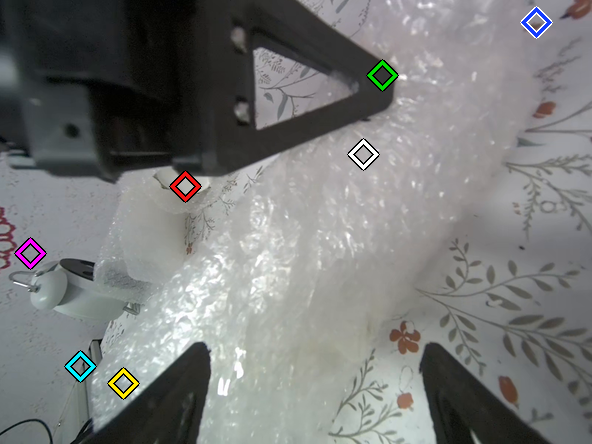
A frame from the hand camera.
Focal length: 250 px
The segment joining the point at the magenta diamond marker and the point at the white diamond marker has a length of 67.1 cm.
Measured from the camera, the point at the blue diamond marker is 13.8 cm away.
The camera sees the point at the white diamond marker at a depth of 10.4 cm.
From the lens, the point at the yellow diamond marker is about 12.4 cm away.
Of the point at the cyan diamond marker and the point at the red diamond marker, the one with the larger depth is the point at the cyan diamond marker.
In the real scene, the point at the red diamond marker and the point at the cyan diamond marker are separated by 50.8 cm, point to point.
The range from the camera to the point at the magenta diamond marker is 51.1 cm.
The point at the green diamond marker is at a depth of 10.0 cm.
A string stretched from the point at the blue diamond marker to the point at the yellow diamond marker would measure 29.3 cm.
